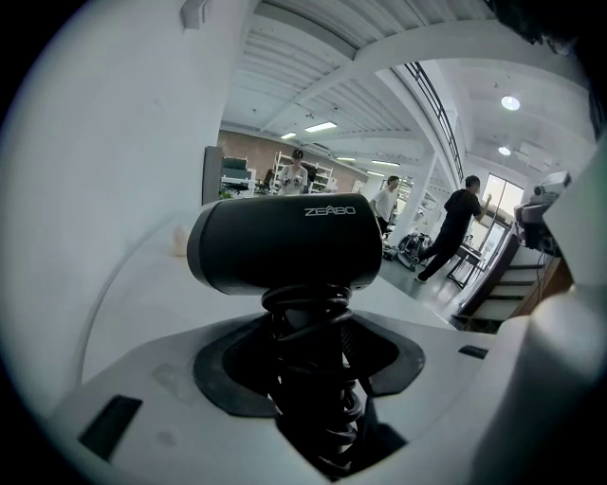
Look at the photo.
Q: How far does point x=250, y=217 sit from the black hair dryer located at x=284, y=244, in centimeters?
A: 3.1 cm
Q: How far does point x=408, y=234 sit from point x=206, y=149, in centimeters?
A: 363.1 cm
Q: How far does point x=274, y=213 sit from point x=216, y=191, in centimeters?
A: 129.9 cm
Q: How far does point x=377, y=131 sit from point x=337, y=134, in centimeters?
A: 123.0 cm
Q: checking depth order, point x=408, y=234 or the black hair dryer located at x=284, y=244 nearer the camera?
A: the black hair dryer located at x=284, y=244
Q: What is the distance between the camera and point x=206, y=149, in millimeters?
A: 879 mm
